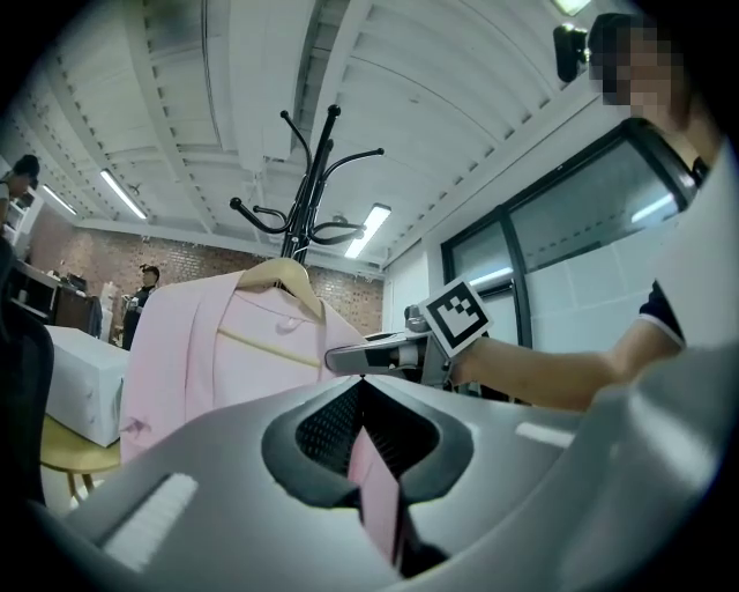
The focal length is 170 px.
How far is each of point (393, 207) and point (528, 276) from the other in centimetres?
177.2

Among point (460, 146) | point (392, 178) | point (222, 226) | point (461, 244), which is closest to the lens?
point (460, 146)

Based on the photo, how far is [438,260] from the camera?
2.331 metres

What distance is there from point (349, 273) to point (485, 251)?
2275 millimetres

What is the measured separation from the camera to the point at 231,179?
1.690 meters

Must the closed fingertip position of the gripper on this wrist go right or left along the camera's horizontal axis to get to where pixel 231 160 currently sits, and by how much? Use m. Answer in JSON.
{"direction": "left", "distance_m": 1.568}

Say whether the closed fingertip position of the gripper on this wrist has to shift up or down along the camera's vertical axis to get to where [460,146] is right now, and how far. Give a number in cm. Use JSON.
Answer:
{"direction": "up", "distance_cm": 146.8}

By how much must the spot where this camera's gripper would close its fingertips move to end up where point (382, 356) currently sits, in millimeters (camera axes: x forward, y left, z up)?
(78, -11, -16)

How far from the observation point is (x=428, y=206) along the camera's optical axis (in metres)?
2.094

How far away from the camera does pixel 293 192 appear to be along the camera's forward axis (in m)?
1.955

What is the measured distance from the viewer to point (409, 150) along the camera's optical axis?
1397 mm

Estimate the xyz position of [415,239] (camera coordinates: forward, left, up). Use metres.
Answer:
(2.496, -0.737, 0.819)

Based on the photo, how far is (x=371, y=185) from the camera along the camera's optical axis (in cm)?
186.7

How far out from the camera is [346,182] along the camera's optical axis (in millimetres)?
1831

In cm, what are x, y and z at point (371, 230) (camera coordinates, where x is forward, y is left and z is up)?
(199.7, -6.5, 75.8)

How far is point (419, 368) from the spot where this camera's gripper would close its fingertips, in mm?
101

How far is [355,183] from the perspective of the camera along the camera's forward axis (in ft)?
6.037

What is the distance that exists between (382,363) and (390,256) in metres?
3.045

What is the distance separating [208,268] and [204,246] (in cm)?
45.0

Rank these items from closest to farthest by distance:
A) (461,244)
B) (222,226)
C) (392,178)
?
(392,178), (461,244), (222,226)

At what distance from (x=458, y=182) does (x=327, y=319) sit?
7.324 feet

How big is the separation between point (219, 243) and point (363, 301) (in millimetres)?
2806

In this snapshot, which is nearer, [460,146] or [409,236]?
[460,146]

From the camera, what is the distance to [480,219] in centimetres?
180.4

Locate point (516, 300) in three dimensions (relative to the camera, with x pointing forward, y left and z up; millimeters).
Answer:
(1305, -1376, -50)

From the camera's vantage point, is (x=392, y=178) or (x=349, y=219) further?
(x=349, y=219)

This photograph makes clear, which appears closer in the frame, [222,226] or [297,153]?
[297,153]
